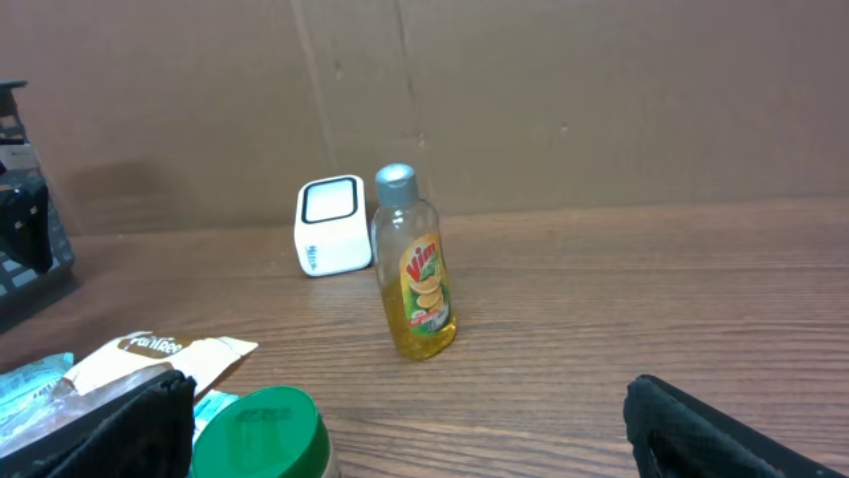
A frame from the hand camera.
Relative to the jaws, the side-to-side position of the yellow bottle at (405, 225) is 1.3 cm to the left.
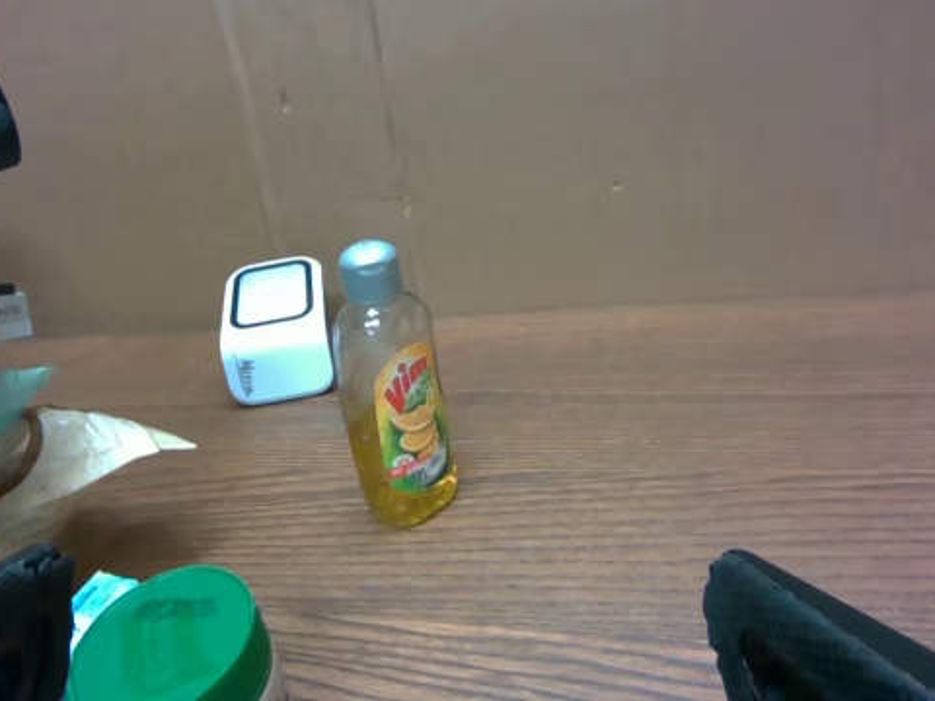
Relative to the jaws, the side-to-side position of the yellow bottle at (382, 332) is 1.3 cm to the left.
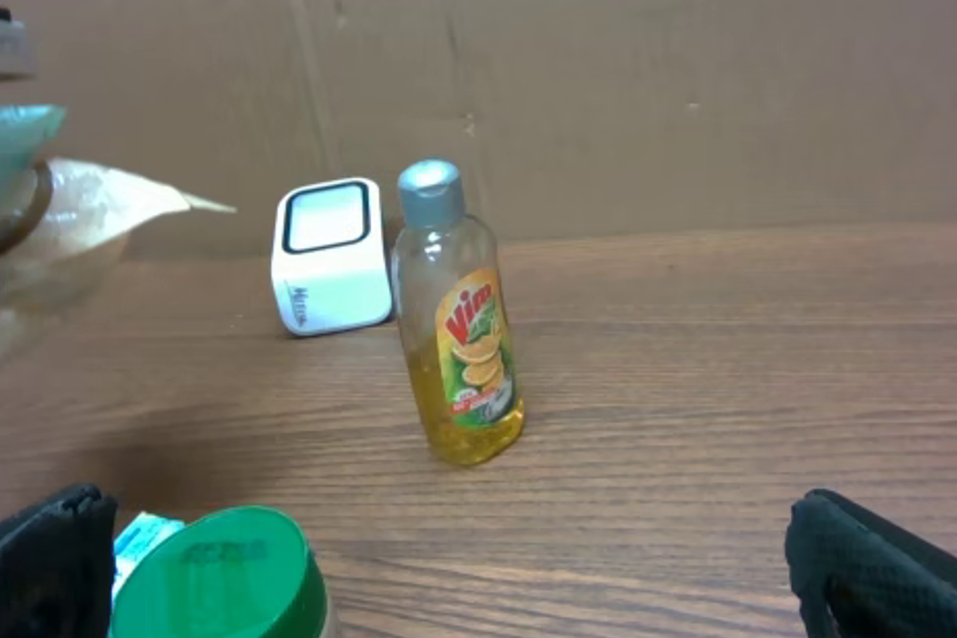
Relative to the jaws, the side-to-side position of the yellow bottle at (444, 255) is 1.3 cm to the left.
